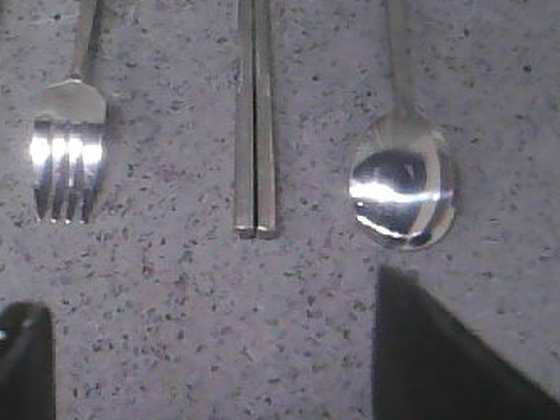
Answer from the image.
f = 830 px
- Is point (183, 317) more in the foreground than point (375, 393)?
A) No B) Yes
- A)
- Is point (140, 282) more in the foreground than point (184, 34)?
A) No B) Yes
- B)
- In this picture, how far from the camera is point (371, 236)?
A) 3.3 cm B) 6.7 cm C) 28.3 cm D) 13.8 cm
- C)
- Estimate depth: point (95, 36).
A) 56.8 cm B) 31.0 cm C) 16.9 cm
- B)
